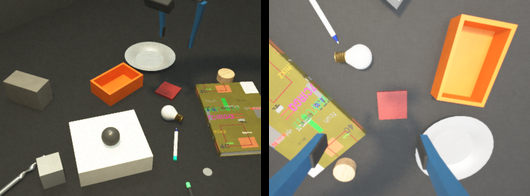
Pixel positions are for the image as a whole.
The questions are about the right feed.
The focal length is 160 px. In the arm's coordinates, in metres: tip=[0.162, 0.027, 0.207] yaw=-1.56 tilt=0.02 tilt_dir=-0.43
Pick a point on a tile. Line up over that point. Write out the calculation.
Tile: at (392, 104)
Going straight down, the gripper lands at: (379, 86)
Gap right in the image ≈ 0.024 m
Gap up in the image ≈ -0.032 m
Image right, in the arm's axes = (cos(yaw), sin(yaw)) = (cos(-1.56), sin(-1.56)) = (0.011, -1.000)
Image up, in the arm's axes = (-sin(yaw), cos(yaw)) = (1.000, 0.011)
Move = gap right · image right + gap up · image up = 0.024 · (0.011, -1.000) + (-0.032) · (1.000, 0.011) = (-0.032, -0.024) m
Target = tip + move = (0.162, 0.027) + (-0.032, -0.024) = (0.130, 0.003) m
Length of the move = √((-0.032)² + (-0.024)²) = 0.040 m
Lined up before the move (within 0.02 m)? 0.040 ≥ 0.02, so no
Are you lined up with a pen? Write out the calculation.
Pen: at (323, 18)
Going straight down, the gripper lands at: (379, 86)
Gap right in the image ≈ -0.085 m
Gap up in the image ≈ 0.105 m
Image right, in the arm's axes = (cos(yaw), sin(yaw)) = (cos(-1.56), sin(-1.56)) = (0.011, -1.000)
Image up, in the arm's axes = (-sin(yaw), cos(yaw)) = (1.000, 0.011)
Move = gap right · image right + gap up · image up = -0.085 · (0.011, -1.000) + 0.105 · (1.000, 0.011) = (0.104, 0.086) m
Target = tip + move = (0.162, 0.027) + (0.104, 0.086) = (0.266, 0.113) m
Length of the move = √(0.104² + 0.086²) = 0.135 m
Lined up (within 0.02 m)? 0.135 ≥ 0.02, so no
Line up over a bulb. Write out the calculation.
Bulb: at (355, 57)
Going straight down, the gripper lands at: (379, 86)
Gap right in the image ≈ -0.034 m
Gap up in the image ≈ 0.051 m
Image right, in the arm's axes = (cos(yaw), sin(yaw)) = (cos(-1.56), sin(-1.56)) = (0.011, -1.000)
Image up, in the arm's axes = (-sin(yaw), cos(yaw)) = (1.000, 0.011)
Move = gap right · image right + gap up · image up = -0.034 · (0.011, -1.000) + 0.051 · (1.000, 0.011) = (0.051, 0.035) m
Target = tip + move = (0.162, 0.027) + (0.051, 0.035) = (0.213, 0.062) m
Length of the move = √(0.051² + 0.035²) = 0.062 m
Lined up before the move (within 0.02 m)? 0.062 ≥ 0.02, so no
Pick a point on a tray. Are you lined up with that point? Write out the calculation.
Tray: at (471, 59)
Going straight down, the gripper lands at: (379, 86)
Gap right in the image ≈ 0.155 m
Gap up in the image ≈ 0.047 m
Image right, in the arm's axes = (cos(yaw), sin(yaw)) = (cos(-1.56), sin(-1.56)) = (0.011, -1.000)
Image up, in the arm's axes = (-sin(yaw), cos(yaw)) = (1.000, 0.011)
Move = gap right · image right + gap up · image up = 0.155 · (0.011, -1.000) + 0.047 · (1.000, 0.011) = (0.049, -0.154) m
Target = tip + move = (0.162, 0.027) + (0.049, -0.154) = (0.211, -0.127) m
Length of the move = √(0.049² + (-0.154)²) = 0.162 m
Lined up (within 0.02 m)? 0.162 ≥ 0.02, so no
